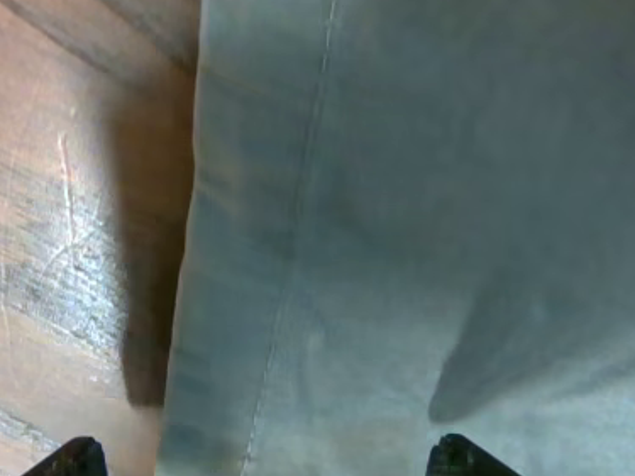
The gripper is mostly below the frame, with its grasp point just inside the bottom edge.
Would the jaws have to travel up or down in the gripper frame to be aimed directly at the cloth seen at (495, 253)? up
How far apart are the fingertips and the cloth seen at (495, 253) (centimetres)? 5.4
